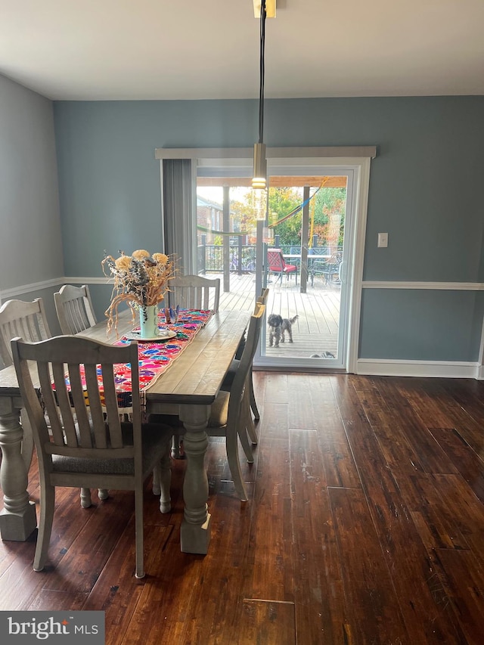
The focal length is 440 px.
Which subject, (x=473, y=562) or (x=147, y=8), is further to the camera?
(x=147, y=8)

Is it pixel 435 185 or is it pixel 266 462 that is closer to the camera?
pixel 266 462

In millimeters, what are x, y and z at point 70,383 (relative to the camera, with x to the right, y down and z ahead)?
(-623, 223, 1604)

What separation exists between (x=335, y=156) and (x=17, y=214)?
276cm

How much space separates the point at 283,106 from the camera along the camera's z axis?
12.9 ft

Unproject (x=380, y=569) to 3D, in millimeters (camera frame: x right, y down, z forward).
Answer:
(583, 1035, 1853)

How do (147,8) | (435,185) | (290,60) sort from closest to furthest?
(147,8)
(290,60)
(435,185)

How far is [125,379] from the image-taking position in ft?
6.02

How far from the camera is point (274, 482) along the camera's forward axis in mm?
2479

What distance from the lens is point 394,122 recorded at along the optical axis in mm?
3908

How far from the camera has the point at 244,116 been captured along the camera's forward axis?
3.99 metres

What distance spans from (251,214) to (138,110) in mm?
1398

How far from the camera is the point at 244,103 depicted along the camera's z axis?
397 cm

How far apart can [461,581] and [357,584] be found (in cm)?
43

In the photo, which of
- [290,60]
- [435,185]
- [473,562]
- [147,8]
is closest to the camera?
[473,562]

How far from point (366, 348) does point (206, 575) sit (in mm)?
2956

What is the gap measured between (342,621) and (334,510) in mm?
650

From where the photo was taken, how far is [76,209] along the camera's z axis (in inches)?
168

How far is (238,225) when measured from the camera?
14.1 ft

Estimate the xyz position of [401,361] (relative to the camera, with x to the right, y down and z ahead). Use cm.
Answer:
(155, 38, 429)

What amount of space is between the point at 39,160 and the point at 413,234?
11.2 feet

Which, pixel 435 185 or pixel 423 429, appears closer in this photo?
pixel 423 429

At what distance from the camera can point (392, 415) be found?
3.39 meters
